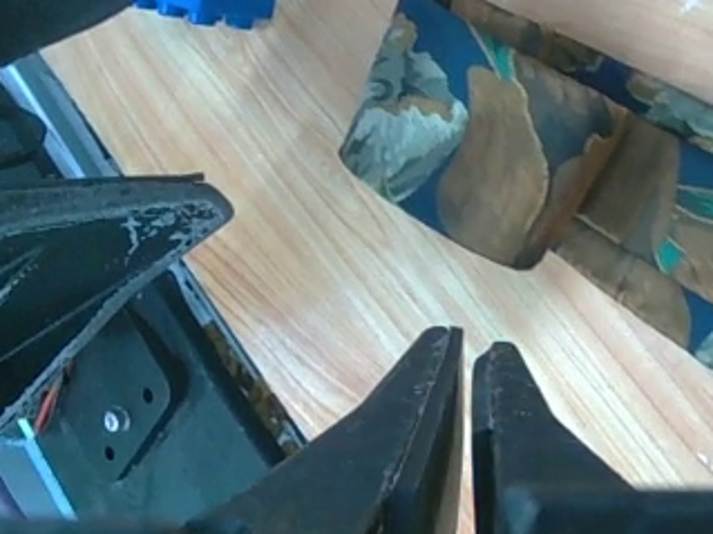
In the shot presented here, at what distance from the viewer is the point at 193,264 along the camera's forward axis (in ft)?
1.266

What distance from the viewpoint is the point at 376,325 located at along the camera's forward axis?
12.75 inches

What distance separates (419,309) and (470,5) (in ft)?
0.333

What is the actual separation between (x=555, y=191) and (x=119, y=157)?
0.236 m

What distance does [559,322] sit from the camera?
0.275m

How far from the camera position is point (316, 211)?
0.337 metres

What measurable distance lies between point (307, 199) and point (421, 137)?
11.0 centimetres

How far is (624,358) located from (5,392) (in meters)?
0.155

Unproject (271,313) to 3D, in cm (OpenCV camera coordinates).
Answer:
(-2.9, 1.7, 35.9)

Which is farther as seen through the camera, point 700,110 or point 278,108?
point 278,108

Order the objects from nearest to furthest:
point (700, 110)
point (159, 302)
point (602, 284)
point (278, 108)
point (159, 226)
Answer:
point (159, 226), point (700, 110), point (602, 284), point (278, 108), point (159, 302)

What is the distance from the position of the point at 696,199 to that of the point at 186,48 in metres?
0.216

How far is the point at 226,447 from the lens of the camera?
38.3cm

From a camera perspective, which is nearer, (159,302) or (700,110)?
(700,110)

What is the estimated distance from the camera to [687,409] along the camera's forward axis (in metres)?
0.251

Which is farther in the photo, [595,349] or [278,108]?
[278,108]

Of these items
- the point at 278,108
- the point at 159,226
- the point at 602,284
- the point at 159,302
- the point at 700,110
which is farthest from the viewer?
the point at 159,302

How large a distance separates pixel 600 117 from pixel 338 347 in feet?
0.493

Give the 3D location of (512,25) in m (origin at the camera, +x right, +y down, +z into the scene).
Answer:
(0.043, -0.066, 0.257)

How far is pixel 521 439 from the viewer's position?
0.097 m

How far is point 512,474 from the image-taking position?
0.281 ft

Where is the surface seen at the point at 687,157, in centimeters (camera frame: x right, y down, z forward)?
(8.4, -2.8, 23.2)

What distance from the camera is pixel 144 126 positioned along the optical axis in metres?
0.396
